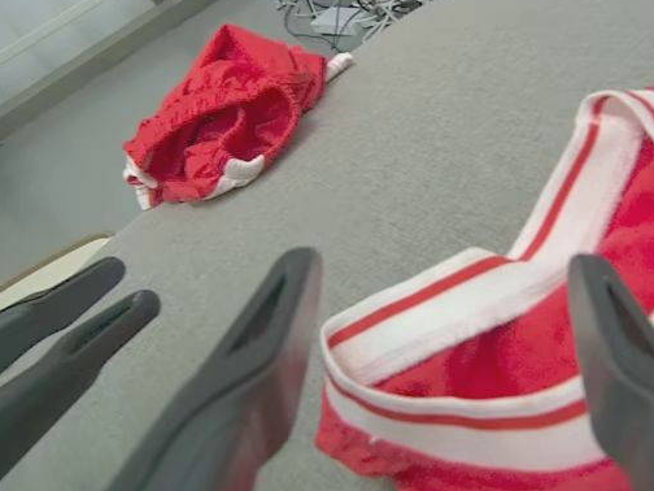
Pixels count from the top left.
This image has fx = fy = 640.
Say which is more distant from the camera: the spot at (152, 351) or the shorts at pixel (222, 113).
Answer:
shorts at pixel (222, 113)
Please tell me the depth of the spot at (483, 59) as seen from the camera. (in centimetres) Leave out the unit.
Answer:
40.6
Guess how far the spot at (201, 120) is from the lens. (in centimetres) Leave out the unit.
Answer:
44.7
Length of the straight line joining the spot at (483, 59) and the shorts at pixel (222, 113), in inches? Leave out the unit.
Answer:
7.0
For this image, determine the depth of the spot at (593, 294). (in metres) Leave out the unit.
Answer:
0.092
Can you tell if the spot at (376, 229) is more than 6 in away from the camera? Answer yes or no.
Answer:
yes
